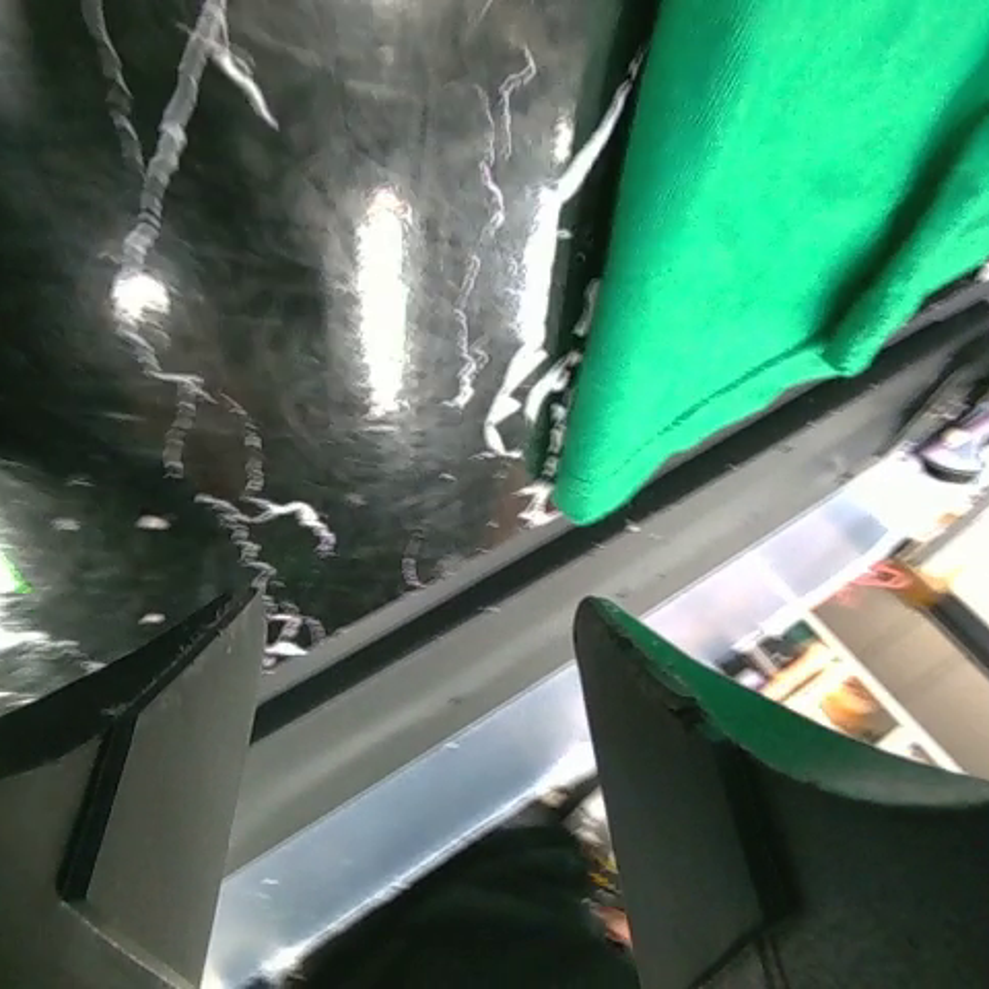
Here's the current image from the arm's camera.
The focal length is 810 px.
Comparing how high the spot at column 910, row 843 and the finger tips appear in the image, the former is lower.
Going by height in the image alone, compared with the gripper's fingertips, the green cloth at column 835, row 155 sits higher.
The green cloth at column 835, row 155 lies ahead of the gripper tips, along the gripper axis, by 7.7 cm.
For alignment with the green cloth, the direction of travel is right.
